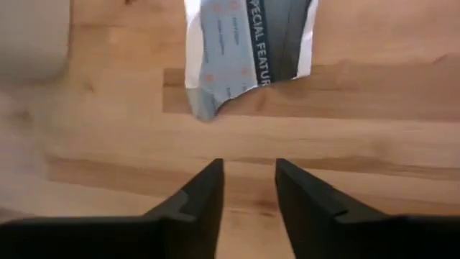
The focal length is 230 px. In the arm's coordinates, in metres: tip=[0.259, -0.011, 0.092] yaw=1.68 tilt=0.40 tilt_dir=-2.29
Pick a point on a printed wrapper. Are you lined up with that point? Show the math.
Printed wrapper: pixel (248, 51)
Going straight down, the gripper lands at: (274, 142)
Gap right in the image ≈ -0.023 m
Gap up in the image ≈ 0.081 m
Image right, in the arm's axes = (cos(yaw), sin(yaw)) = (cos(1.68), sin(1.68)) = (-0.109, 0.994)
Image up, in the arm's axes = (-sin(yaw), cos(yaw)) = (-0.994, -0.109)
Move = gap right × image right + gap up × image up = -0.023 × (-0.109, 0.994) + 0.081 × (-0.994, -0.109) = (-0.078, -0.032) m
Goal = tip + move = (0.259, -0.011) + (-0.078, -0.032) = (0.181, -0.043) m
Distance to move = √((-0.078)² + (-0.032)²) = 0.084 m
Lined up (within 0.02 m)? 0.084 ≥ 0.02, so no
